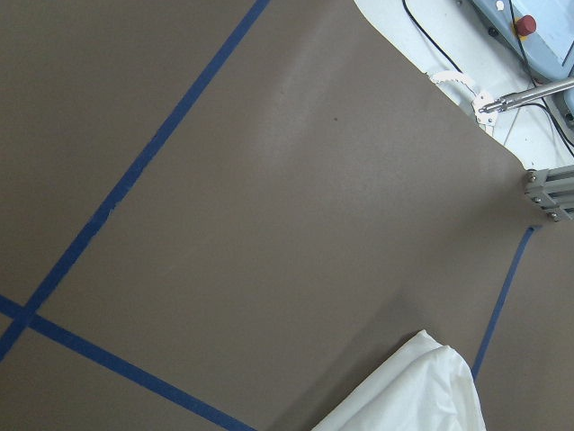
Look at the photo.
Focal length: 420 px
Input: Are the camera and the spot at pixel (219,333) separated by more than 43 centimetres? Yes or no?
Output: no
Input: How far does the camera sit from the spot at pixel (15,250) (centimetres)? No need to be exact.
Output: about 29 centimetres
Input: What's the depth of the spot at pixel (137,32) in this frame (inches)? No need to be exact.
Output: about 13 inches
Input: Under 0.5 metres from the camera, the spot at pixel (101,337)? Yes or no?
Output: yes
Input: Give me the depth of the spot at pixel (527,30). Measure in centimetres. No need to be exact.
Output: about 63 centimetres
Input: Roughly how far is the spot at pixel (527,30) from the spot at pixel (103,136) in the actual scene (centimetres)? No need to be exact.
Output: about 63 centimetres
